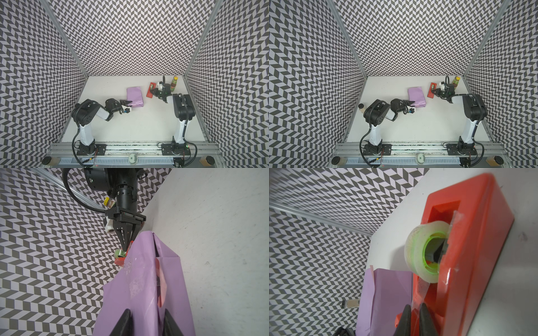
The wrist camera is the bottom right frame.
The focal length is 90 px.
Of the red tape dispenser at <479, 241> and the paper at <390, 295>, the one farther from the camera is the paper.
